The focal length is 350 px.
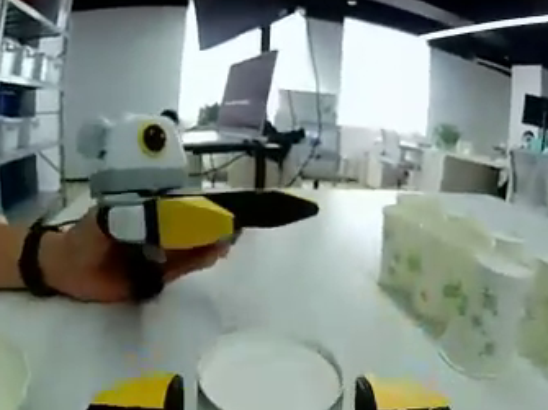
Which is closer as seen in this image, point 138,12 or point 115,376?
point 115,376

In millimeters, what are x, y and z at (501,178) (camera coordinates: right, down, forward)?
(2758, -348, 3556)

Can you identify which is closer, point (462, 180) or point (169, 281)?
point (169, 281)

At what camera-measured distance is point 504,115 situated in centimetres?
548.7

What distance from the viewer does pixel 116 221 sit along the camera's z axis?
7.93 inches

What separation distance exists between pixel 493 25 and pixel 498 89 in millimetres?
2418

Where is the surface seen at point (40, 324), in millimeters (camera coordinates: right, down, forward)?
(-199, 100, 234)

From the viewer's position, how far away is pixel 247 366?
4.09 inches

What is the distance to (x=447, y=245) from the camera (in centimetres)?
26.5

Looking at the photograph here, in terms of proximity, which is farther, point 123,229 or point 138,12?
point 138,12

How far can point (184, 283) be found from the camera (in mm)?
344

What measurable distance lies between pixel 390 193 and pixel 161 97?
4338 mm

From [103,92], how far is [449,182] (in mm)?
4589

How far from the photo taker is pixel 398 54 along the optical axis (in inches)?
199.43

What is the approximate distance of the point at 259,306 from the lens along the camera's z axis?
0.32 meters

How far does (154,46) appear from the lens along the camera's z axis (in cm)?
433.7

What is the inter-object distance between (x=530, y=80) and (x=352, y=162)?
3757 millimetres

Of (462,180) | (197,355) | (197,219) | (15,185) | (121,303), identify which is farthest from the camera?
(462,180)

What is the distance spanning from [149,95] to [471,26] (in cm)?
463.8

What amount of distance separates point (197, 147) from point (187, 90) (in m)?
4.15

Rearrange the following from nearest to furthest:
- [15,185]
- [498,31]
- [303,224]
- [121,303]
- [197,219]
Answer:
1. [197,219]
2. [121,303]
3. [303,224]
4. [15,185]
5. [498,31]

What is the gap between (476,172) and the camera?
11.449ft

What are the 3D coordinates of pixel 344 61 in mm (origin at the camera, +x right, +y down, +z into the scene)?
(1092, -2231, 4975)
